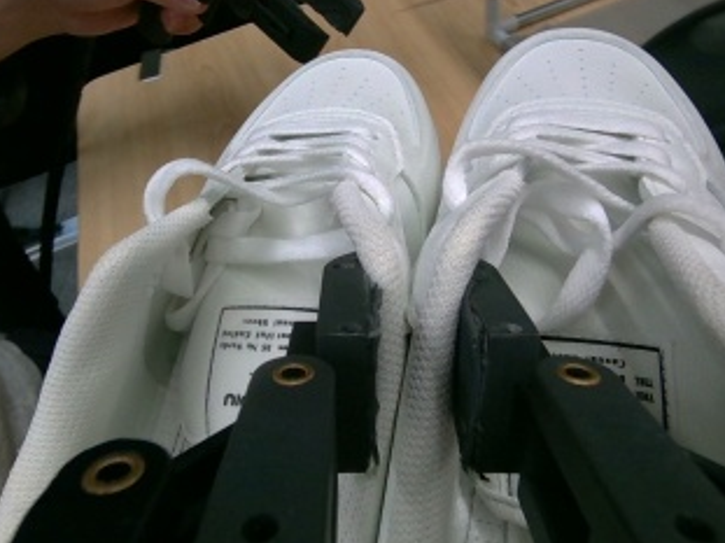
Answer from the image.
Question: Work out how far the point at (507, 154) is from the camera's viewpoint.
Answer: About 13.5 cm.

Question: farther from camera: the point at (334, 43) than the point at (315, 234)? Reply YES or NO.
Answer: YES.

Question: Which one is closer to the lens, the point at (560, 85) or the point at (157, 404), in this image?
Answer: The point at (157, 404).

